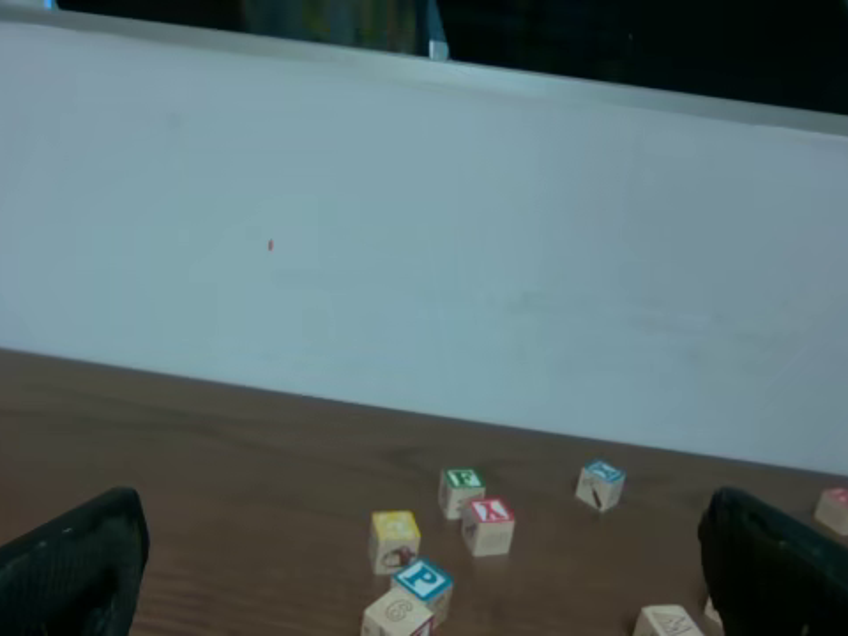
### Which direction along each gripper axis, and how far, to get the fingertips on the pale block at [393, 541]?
2 centimetres left, then 24 centimetres down, then 22 centimetres forward.

